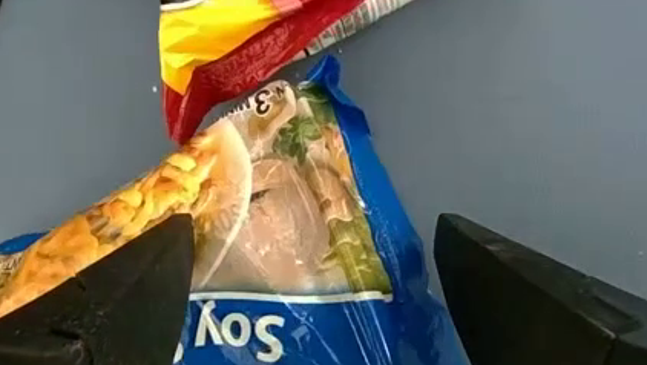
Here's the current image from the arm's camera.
Q1. how far is the surface at [597, 6] from the blue packet near [298, 252] in real life
A rough figure will do. Write numbers in words.
A1. Ninety-six millimetres.

Q2. Camera distance of the blue packet near [298, 252]? A rough figure will do. Write numbers in words.
A2. One hundred four millimetres.

Q3. i need the depth for the surface at [597, 6]
A rough figure will do. Write numbers in words.
A3. One hundred twenty-seven millimetres.

Q4. In this picture, how far from the camera is the surface at [534, 14]? A rough figure will do. Write numbers in words.
A4. One hundred thirty-one millimetres.

Q5. Report the depth value at the surface at [428, 154]. A rough figure will do. Write numbers in words.
A5. One hundred thirty-two millimetres.

